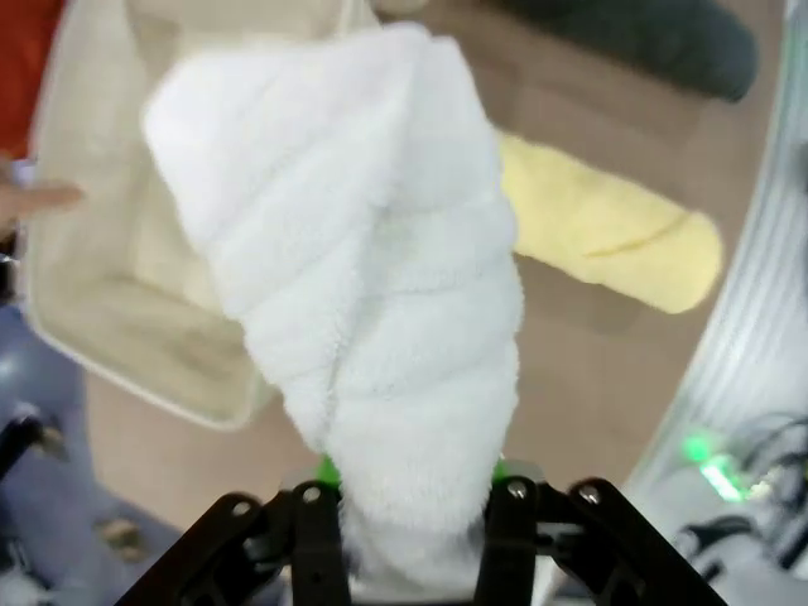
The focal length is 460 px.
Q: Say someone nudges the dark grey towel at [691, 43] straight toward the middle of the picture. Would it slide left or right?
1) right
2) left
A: 2
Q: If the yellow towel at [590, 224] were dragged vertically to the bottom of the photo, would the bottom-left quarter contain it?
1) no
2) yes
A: 1
